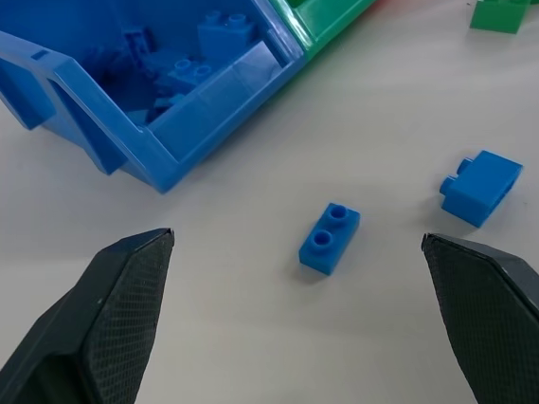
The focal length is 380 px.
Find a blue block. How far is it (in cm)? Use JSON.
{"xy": [332, 232], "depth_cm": 16.7}
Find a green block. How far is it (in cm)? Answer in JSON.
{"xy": [501, 10], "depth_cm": 25.8}
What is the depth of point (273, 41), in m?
0.21
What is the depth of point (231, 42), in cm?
21.7
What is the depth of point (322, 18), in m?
0.24
